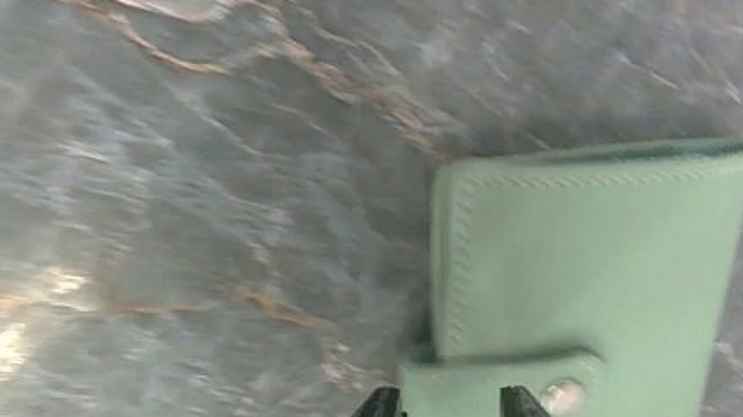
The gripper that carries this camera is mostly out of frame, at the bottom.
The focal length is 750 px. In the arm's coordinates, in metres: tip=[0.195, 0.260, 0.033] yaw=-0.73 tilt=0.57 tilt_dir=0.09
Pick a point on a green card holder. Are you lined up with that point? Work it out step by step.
Green card holder: pixel (587, 234)
Spot straight below the gripper: (416, 354)
Gap right in the image ≈ 0.035 m
Gap up in the image ≈ 0.026 m
Image right, in the arm's axes = (cos(yaw), sin(yaw)) = (cos(-0.73), sin(-0.73)) = (0.745, -0.667)
Image up, in the arm's axes = (-sin(yaw), cos(yaw)) = (0.667, 0.745)
Move = gap right × image right + gap up × image up = 0.035 × (0.745, -0.667) + 0.026 × (0.667, 0.745) = (0.043, -0.004) m
Goal = tip + move = (0.195, 0.260) + (0.043, -0.004) = (0.238, 0.256) m
Distance to move = √(0.043² + (-0.004)²) = 0.043 m
Lined up (within 0.02 m)? 0.043 ≥ 0.02, so no
